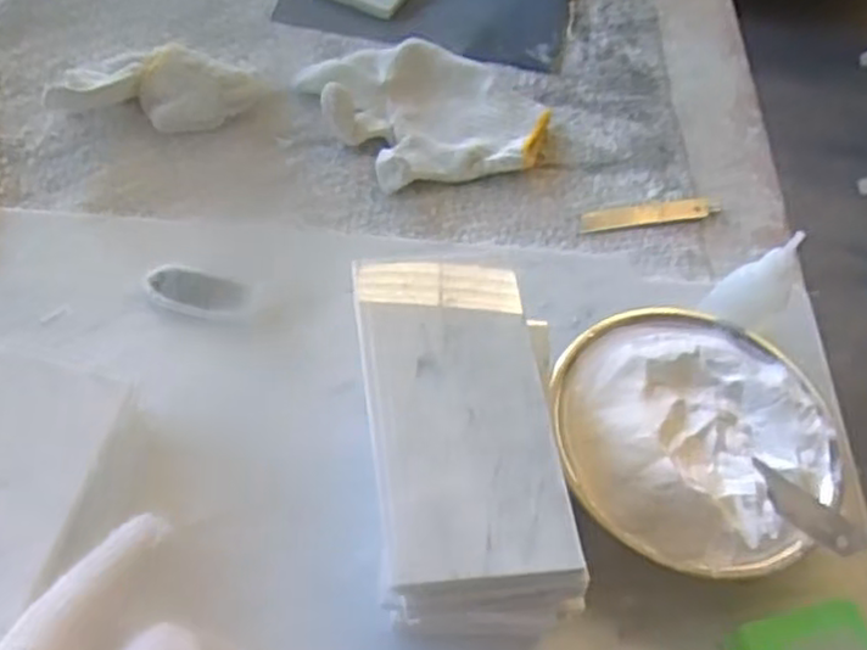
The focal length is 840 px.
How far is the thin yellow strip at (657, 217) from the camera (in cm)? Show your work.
Endpoints: (580, 225), (718, 208)
Actual size: about 9.5 cm
Apparent size = sqrt((718 - 580)^2 + (225 - 208)^2) = 139 px
Depth = focal length * actual size / apparent size = 840 * 9.5 / 139 = 57.4 cm
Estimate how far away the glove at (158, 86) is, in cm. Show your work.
Endpoints: (44, 100), (269, 87)
Actual size: about 15.5 cm
Apparent size = sqrt((269 - 44)^2 + (100 - 87)^2) = 225 px
Depth = focal length * actual size / apparent size = 840 * 15.5 / 225 = 57.9 cm
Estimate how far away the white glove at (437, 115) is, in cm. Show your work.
Endpoints: (294, 82), (549, 117)
Actual size: about 18.1 cm
Apparent size = sqrt((549 - 294)^2 + (117 - 82)^2) = 257 px
Depth = focal length * actual size / apparent size = 840 * 18.1 / 257 = 59.2 cm
